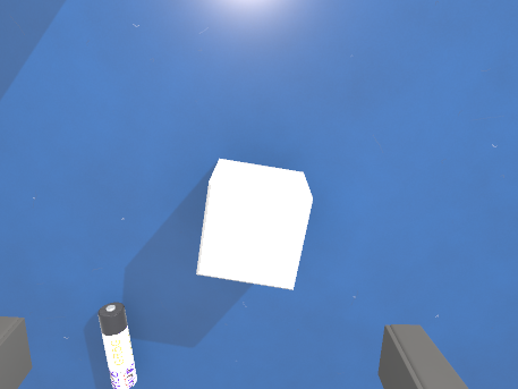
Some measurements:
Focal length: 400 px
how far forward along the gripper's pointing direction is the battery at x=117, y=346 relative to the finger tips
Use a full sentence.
The along-axis distance from the fingertips to the battery at x=117, y=346 works out to 9.5 centimeters.
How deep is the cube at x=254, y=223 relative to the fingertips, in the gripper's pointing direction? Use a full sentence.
Looking down the gripper's axis, the fingertips are behind the cube at x=254, y=223 by 6.3 centimeters.
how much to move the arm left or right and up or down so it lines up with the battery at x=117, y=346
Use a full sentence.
Getting the TCP in line with the battery at x=117, y=346 takes 6.1 centimeters to the left and 7.9 centimeters down.
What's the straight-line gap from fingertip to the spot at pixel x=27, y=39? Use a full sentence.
The Euclidean distance from the gripper fingertips to the spot at pixel x=27, y=39 is 16.8 centimeters.
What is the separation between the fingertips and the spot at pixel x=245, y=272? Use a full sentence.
The gap between the jaw tips and the spot at pixel x=245, y=272 is about 6.6 centimeters.
